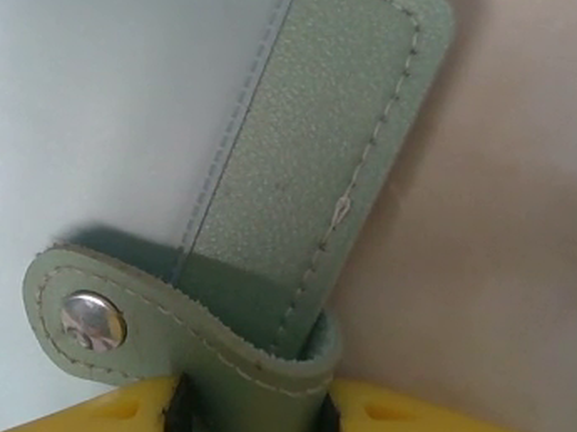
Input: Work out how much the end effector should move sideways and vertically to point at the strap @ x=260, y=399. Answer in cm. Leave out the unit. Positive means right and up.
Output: 0.0, 1.0
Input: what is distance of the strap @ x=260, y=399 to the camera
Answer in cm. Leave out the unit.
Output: 8.1
